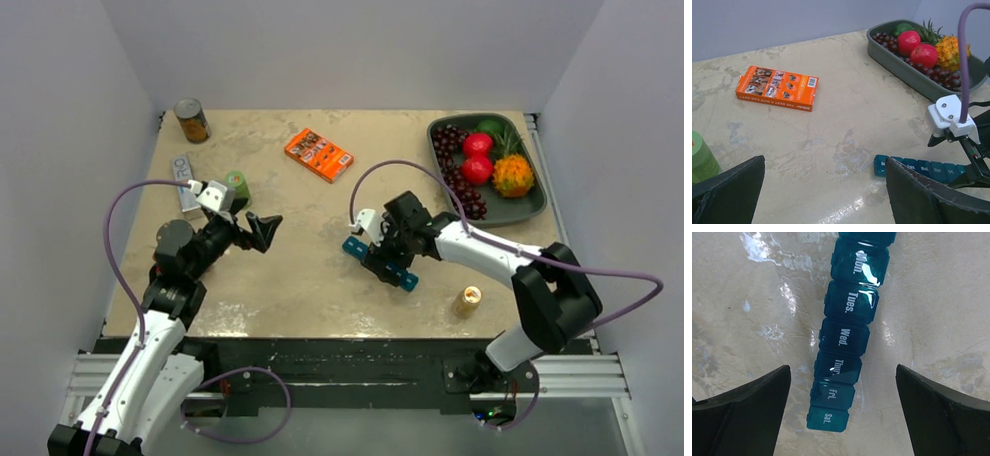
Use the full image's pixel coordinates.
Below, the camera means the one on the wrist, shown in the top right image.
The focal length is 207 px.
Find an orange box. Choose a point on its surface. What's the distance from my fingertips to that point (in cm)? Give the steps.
Where the fingertips would meet: pixel (824, 163), depth: about 14.8 cm
Orange box: pixel (776, 87), depth: about 47.8 cm
Ahead = object depth - fingertip depth = 47.8 - 14.8 = 33.0 cm
Right of the fingertips: about -12.8 cm
Down from the fingertips: about -12.0 cm
Total distance = sqrt(ahead^2 + right^2 + down^2) = sqrt(33.0^2 + (-12.8)^2 + (-12.0)^2) = 37.4 cm
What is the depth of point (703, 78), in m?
0.496
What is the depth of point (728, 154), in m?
0.385
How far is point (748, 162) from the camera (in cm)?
12.9
